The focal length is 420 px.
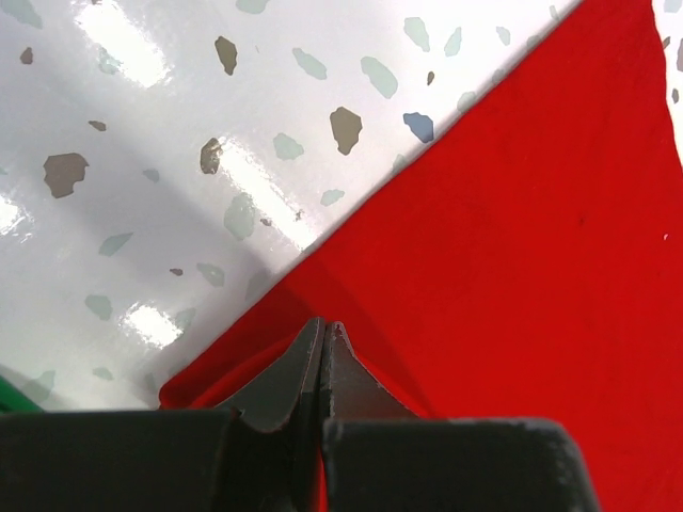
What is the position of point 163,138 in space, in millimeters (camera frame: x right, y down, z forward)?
(-69, -45, 154)

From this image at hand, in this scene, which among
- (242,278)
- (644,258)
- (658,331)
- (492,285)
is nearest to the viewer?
(242,278)

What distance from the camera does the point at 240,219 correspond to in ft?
0.574

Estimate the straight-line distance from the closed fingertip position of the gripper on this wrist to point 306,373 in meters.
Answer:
0.054

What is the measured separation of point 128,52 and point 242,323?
0.113 meters

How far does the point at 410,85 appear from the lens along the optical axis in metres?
0.189

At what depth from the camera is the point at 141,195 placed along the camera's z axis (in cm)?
15.7

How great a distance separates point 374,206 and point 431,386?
0.119 metres

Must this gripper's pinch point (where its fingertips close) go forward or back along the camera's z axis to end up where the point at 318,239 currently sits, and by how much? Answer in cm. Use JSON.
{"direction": "forward", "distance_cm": 4.4}

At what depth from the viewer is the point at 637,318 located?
319 mm

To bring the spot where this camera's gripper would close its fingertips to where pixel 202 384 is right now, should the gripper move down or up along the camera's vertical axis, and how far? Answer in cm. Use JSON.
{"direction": "down", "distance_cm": 3.2}

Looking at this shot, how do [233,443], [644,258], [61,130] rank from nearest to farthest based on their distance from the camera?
1. [233,443]
2. [61,130]
3. [644,258]

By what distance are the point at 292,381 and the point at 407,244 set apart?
0.132 metres

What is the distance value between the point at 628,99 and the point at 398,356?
0.205 metres

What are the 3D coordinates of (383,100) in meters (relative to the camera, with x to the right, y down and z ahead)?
(0.016, -0.071, 0.186)

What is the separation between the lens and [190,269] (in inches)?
6.79

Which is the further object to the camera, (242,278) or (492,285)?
(492,285)

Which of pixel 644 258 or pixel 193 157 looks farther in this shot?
pixel 644 258

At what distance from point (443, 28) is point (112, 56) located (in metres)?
0.137

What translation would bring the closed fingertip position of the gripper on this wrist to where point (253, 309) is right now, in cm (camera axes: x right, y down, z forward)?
(-3.4, -0.2, 3.8)

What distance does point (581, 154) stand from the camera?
243mm

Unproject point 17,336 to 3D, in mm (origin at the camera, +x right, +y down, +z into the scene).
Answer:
(-123, 29, 153)

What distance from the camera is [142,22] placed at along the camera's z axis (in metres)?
0.141

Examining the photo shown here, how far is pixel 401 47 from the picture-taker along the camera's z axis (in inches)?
7.15

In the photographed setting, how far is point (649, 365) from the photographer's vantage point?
1.145 feet

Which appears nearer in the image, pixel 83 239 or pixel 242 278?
pixel 83 239

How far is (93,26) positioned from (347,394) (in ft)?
0.472
